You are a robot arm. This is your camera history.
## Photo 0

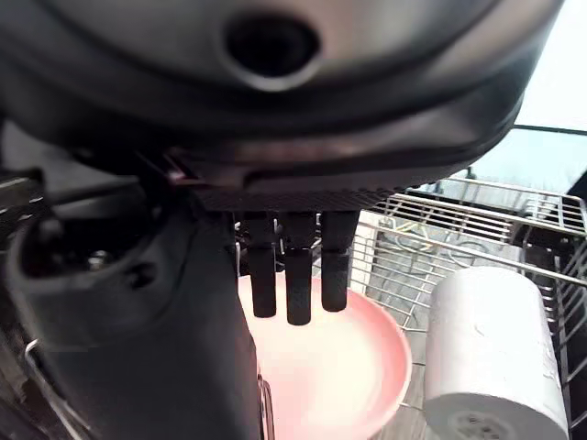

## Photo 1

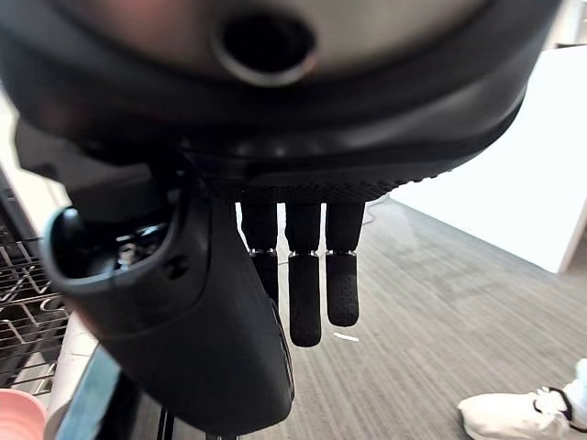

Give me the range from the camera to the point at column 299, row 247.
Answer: About 13.9 cm.
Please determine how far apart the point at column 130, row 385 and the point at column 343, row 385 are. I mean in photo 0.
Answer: That's roughly 22.9 cm.
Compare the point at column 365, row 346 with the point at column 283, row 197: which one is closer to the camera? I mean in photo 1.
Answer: The point at column 283, row 197, it seems.
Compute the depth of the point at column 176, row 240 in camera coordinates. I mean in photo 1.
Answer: I'd say 5.6 cm.
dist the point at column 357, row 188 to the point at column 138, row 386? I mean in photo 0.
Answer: The distance is about 7.6 cm.
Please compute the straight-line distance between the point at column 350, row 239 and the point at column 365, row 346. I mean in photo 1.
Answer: Roughly 71.3 cm.
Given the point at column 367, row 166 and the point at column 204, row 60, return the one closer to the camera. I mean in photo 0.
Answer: the point at column 204, row 60
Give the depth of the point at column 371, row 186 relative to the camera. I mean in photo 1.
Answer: The point at column 371, row 186 sits about 7.1 cm away.
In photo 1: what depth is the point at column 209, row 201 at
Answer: I'd say 6.4 cm.
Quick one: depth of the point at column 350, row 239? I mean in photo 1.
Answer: Approximately 13.6 cm.
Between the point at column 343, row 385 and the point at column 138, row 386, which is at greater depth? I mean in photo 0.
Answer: The point at column 343, row 385 sits farther back.
